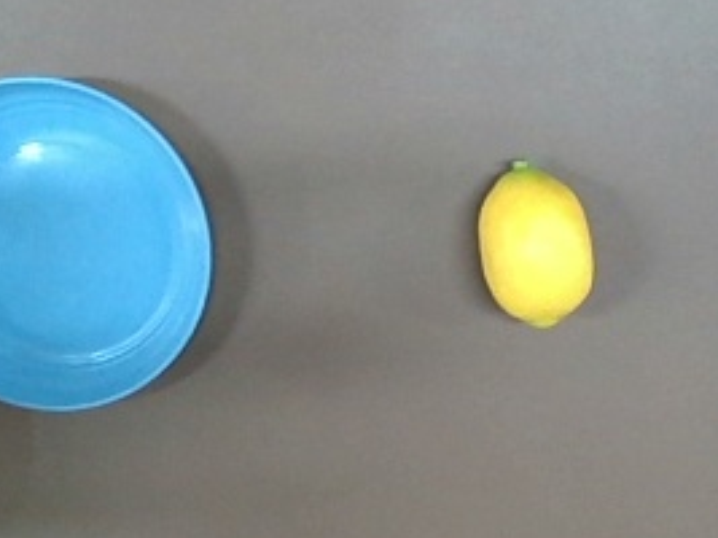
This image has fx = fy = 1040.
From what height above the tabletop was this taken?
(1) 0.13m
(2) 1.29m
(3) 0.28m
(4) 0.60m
4
